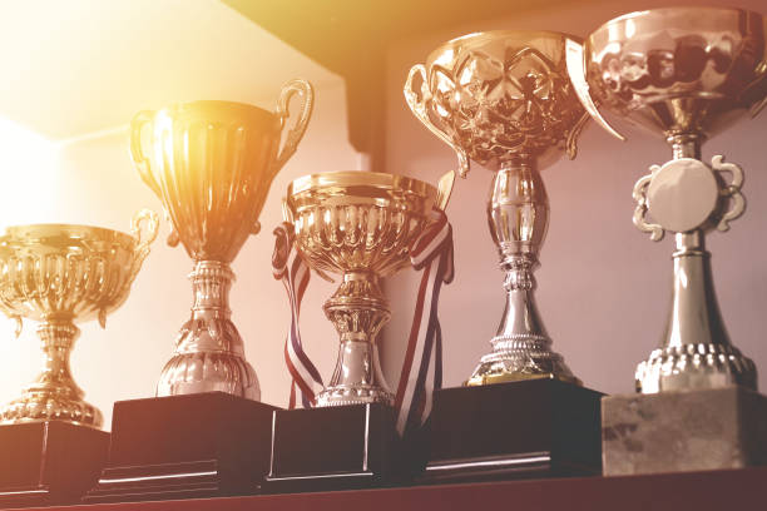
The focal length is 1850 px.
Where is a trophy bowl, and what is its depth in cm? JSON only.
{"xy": [681, 190], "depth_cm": 132.8}
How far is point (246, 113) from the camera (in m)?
1.64
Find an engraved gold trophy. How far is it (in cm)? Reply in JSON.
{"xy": [510, 140], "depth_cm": 146.2}
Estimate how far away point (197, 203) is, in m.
1.63
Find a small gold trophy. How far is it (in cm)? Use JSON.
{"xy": [357, 313], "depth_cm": 154.3}
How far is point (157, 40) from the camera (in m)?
1.95
